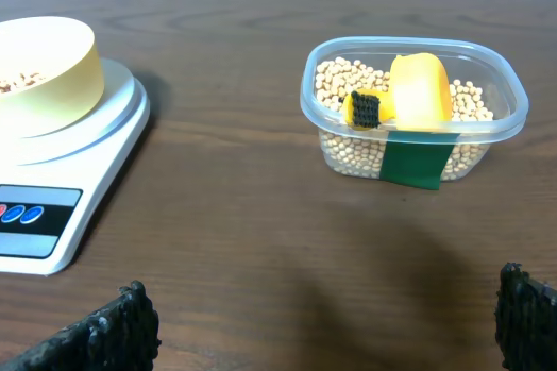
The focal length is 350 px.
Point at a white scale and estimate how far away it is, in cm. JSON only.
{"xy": [49, 171], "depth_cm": 26.3}
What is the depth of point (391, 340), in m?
0.20
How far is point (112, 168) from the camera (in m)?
0.27
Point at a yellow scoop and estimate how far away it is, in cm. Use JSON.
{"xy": [416, 102], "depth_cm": 22.8}
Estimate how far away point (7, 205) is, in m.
0.25
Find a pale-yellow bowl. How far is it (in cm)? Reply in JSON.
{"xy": [45, 46], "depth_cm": 30.3}
